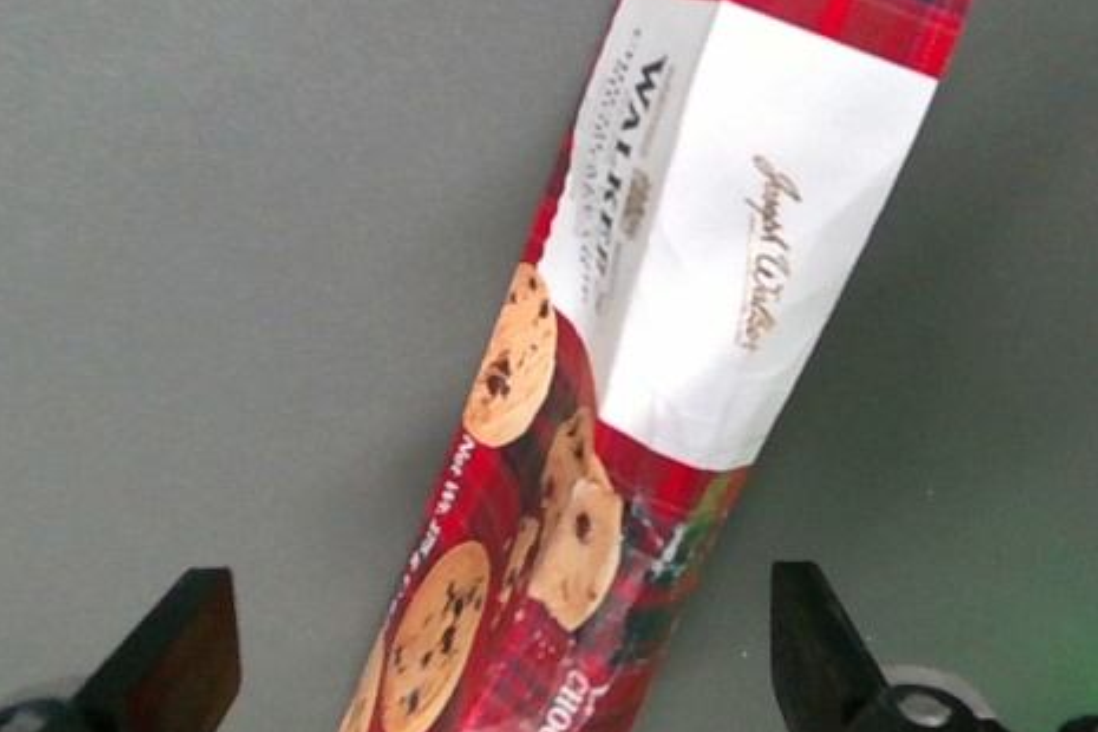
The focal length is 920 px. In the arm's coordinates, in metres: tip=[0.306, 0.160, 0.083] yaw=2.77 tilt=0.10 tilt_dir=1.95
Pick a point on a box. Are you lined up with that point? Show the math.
Box: pixel (608, 473)
Going straight down, the gripper lands at: (495, 443)
Offset right in the image ≈ 0.019 m
Offset up in the image ≈ 0.020 m, after correcting for the viewing angle (in raw pixels, the point is below the landing spot)
Image right, in the arm's axes = (cos(yaw), sin(yaw)) = (cos(2.77), sin(2.77)) = (-0.932, 0.363)
Image up, in the arm's axes = (-sin(yaw), cos(yaw)) = (-0.363, -0.932)
Move = offset right × image right + offset up × image up = 0.019 × (-0.932, 0.363) + 0.020 × (-0.363, -0.932) = (-0.025, -0.012) m
Goal = tip + move = (0.306, 0.160) + (-0.025, -0.012) = (0.281, 0.148) m
Distance to move = √((-0.025)² + (-0.012)²) = 0.028 m
Lined up (within 0.02 m)? 0.028 ≥ 0.02, so no
